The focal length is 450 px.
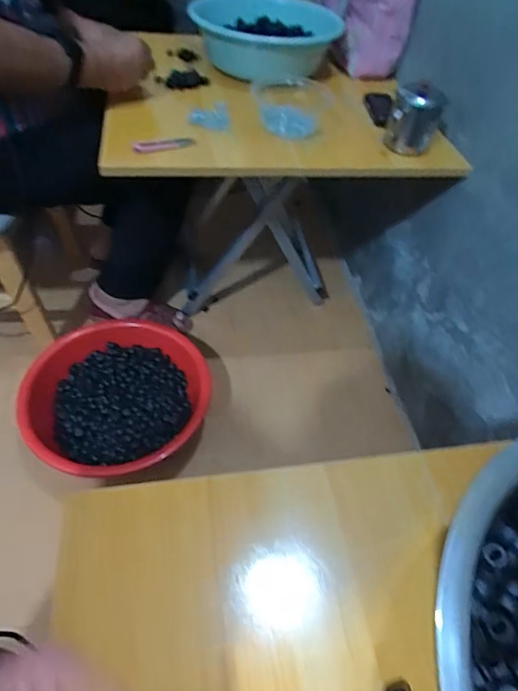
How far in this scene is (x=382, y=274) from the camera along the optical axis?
3.461 ft

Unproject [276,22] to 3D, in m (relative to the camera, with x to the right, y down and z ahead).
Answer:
(0.038, -0.671, 0.929)

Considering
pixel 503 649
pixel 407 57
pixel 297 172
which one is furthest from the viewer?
pixel 407 57

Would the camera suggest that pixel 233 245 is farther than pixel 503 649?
Yes

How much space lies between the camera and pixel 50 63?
2.044ft

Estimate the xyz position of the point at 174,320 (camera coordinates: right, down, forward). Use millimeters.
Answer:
(-203, -62, 1101)

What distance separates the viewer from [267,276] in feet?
3.983

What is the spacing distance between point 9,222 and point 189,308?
46.1 centimetres

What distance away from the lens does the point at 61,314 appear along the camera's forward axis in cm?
110.8

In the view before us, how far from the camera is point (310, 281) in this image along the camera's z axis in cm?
113.7

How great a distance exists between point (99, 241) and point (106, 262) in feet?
0.179

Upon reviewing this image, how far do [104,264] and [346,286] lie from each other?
25.13 inches

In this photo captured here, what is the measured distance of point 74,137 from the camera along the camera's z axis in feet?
2.204

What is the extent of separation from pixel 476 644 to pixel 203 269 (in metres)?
0.941

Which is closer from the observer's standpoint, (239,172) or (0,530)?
(239,172)

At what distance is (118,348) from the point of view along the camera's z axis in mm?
966

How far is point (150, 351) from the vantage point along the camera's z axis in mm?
969

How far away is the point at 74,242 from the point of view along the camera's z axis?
1.148 meters

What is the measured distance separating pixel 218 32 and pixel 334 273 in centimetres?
70.0

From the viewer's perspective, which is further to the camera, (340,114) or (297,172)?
(340,114)

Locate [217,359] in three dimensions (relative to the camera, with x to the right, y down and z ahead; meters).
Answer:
(-0.097, 0.033, 1.052)

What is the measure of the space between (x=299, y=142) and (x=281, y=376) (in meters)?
0.500

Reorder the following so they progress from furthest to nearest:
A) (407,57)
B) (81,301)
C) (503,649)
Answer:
(81,301), (407,57), (503,649)
